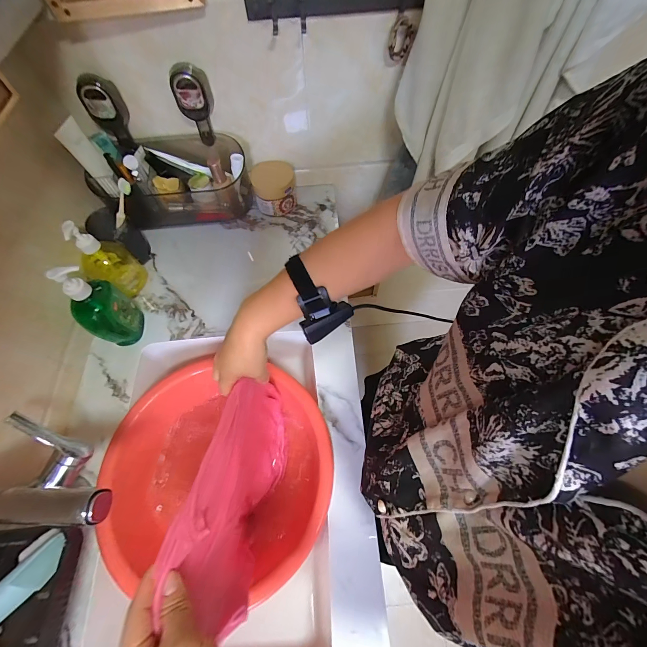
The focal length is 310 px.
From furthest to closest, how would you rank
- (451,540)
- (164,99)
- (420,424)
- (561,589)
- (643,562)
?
1. (164,99)
2. (420,424)
3. (451,540)
4. (561,589)
5. (643,562)

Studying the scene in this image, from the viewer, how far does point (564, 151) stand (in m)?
0.186

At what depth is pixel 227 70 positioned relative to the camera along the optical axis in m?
0.574

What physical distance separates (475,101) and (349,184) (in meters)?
0.333

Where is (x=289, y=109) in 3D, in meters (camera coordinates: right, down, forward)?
(-0.070, -0.443, 0.639)

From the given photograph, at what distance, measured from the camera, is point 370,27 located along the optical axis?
520mm

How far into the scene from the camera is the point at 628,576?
149mm

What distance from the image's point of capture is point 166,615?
227 mm

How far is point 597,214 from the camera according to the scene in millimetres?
183

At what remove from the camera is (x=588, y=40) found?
1.482 ft

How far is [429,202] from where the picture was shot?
280 mm

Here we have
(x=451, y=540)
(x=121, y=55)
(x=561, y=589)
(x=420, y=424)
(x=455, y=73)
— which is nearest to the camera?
(x=561, y=589)

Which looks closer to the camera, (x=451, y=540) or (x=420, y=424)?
(x=451, y=540)

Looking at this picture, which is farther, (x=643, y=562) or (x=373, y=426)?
(x=373, y=426)

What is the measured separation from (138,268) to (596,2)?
0.854 metres

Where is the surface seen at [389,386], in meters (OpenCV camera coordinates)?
(0.091, 0.087, 0.426)

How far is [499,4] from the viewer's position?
0.396 meters

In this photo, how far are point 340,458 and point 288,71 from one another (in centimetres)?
70.0

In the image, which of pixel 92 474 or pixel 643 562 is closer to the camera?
pixel 643 562

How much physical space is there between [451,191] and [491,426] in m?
0.193

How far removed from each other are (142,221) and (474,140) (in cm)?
67.6

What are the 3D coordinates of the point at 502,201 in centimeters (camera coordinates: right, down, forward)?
(13.5, -9.2, 23.2)

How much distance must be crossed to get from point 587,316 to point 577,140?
0.346 ft
